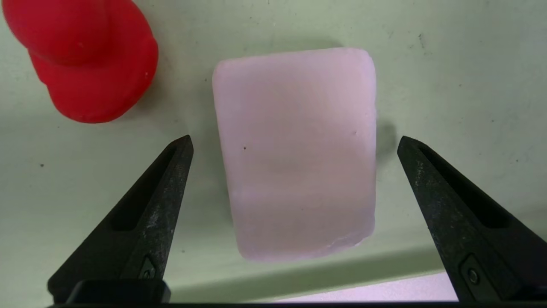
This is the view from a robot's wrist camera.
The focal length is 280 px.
The range from the camera to the surface at [310, 97] is 3.8 inches.
As the crow flies, the surface at [310, 97] to the surface at [254, 243] is 2.5 inches.
The surface at [196, 267] and the surface at [464, 274] differ in depth, and the closer of them is the surface at [464, 274].
The depth of the surface at [346, 54] is 3.8 inches.
The estimated depth of the surface at [251, 202] from the camera is 4.3 inches.
The estimated depth of the surface at [347, 235] from the camera is 4.5 inches.
